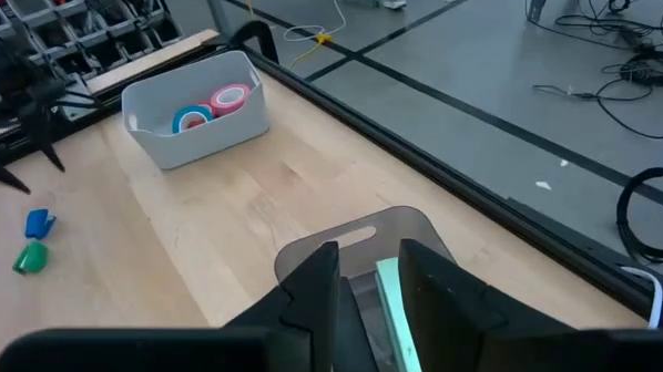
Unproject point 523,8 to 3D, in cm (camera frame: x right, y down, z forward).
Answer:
(137.3, -127.0, 256.6)

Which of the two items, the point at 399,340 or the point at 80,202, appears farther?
the point at 80,202

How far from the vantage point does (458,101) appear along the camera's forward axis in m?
1.941

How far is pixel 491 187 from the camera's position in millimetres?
1504

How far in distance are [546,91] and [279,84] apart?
1.773 m

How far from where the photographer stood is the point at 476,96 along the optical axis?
1.941 m

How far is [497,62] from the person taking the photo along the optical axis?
214.6cm

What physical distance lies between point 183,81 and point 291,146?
0.215m

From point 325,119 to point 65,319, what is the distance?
413 millimetres

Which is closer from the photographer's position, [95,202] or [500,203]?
[500,203]

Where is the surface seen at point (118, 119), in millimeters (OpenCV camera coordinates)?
(-384, -121, 648)

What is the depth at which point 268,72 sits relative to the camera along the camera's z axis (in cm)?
67.8

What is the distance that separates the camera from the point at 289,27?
9.512 ft

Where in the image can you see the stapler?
[398,322]

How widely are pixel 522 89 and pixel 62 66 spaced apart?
8.098 feet

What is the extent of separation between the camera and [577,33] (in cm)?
223.6

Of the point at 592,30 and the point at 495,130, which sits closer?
the point at 495,130

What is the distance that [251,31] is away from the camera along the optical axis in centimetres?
74.3
